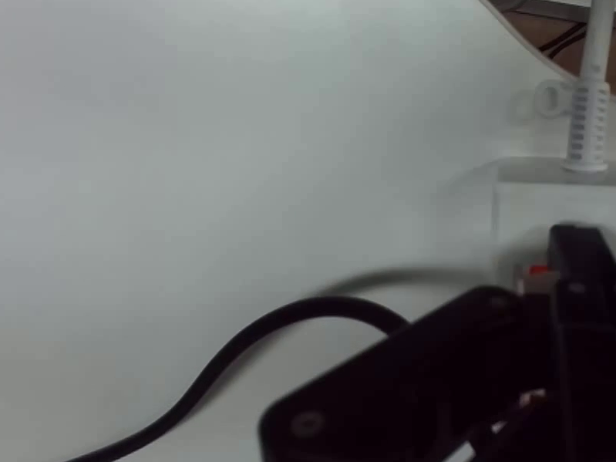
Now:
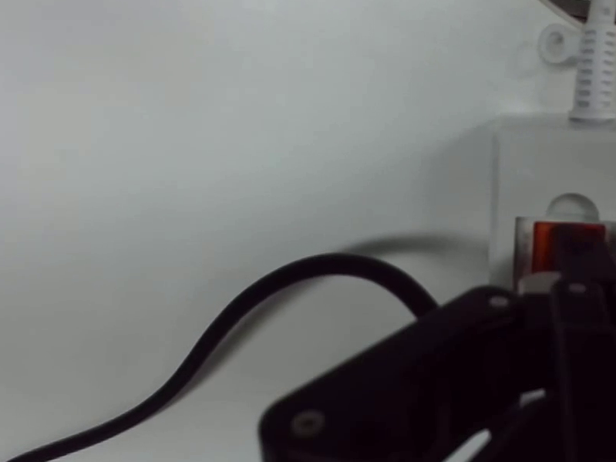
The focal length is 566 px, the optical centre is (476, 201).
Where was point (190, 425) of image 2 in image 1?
[198, 446]
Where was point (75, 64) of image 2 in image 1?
[86, 108]
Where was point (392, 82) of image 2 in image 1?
[394, 128]
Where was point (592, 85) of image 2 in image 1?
[585, 140]
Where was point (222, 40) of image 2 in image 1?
[230, 87]
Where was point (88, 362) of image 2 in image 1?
[98, 388]
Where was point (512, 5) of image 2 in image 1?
[508, 57]
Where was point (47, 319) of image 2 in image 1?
[58, 348]
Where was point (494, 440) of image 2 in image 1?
on the gripper
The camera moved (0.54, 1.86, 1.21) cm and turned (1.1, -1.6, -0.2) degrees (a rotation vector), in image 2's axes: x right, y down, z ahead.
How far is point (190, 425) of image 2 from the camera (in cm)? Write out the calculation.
In image 1: (198, 446)
Lens distortion: small
Corrected for the turn = (198, 446) rotated by (-1.1, 1.6, 0.2) degrees = (214, 455)
Parallax in y = 455 - 425 = 30 px
Pixels from centre = 455 - 201 = 254 px
Depth = (focal length * move down - pixels from centre * move ahead) / parallax = (566 * 1.86 - 254 * 1.21) / 30 = (1052.76 - 307.34) / 30 = 745.42 / 30 = 24.8 cm
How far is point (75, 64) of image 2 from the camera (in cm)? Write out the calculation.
In image 1: (86, 108)
Lens distortion: small
Corrected for the turn = (86, 108) rotated by (-1.1, 1.6, 0.2) degrees = (110, 119)
Parallax in y = 119 - 64 = 55 px
Pixels from centre = 119 - 201 = -82 px
Depth = (focal length * move down - pixels from centre * move ahead) / parallax = (566 * 1.86 - (-82) * 1.21) / 55 = (1052.76 - (-99.22)) / 55 = 1151.98 / 55 = 20.9 cm
